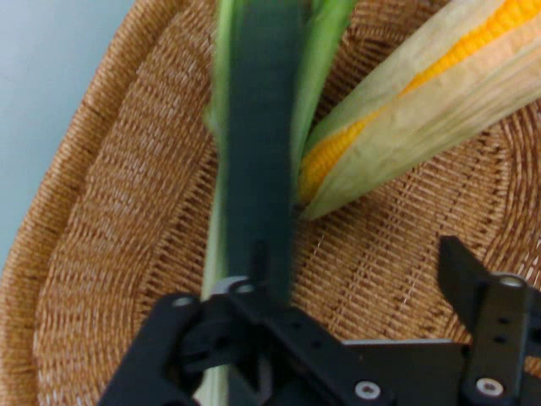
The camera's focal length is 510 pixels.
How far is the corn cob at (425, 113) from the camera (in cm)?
23.2
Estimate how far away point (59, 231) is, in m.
0.301
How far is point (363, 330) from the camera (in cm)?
28.7
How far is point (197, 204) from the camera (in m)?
0.306
